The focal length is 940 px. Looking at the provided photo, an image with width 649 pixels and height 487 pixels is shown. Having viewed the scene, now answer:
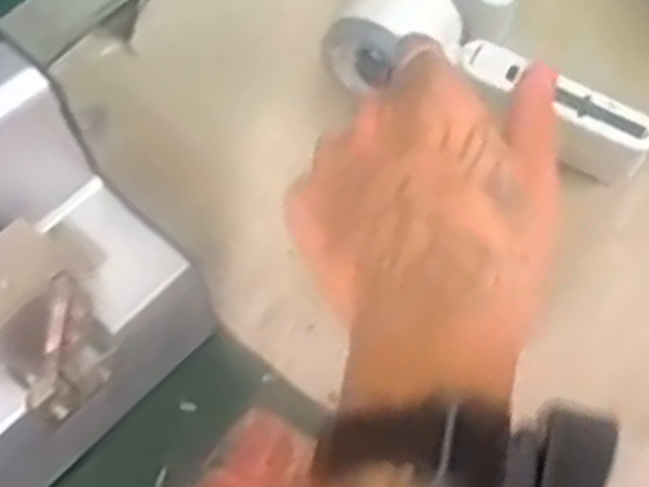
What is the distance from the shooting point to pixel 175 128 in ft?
1.624

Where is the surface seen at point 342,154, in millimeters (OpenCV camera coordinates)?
(8, -33, 349)

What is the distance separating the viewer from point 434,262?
1.063ft

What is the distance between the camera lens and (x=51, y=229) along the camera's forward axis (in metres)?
0.378

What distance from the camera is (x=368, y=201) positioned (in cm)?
33.9

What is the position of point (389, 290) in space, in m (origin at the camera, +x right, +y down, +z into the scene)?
(0.024, 0.016, 0.325)

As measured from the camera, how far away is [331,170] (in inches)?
13.80

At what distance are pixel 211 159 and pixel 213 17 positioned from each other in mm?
86

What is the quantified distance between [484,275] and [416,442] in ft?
0.209

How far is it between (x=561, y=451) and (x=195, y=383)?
0.175m

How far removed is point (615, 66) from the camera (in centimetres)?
50.6

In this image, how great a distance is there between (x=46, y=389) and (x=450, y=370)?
0.147 meters

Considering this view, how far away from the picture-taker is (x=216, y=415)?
0.430 meters

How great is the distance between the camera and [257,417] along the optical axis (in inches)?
15.27

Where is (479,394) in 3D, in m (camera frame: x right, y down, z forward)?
(0.053, 0.050, 0.312)

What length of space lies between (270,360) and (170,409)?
0.047 m

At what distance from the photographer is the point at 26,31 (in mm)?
508

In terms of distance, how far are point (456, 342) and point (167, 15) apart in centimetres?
28.3
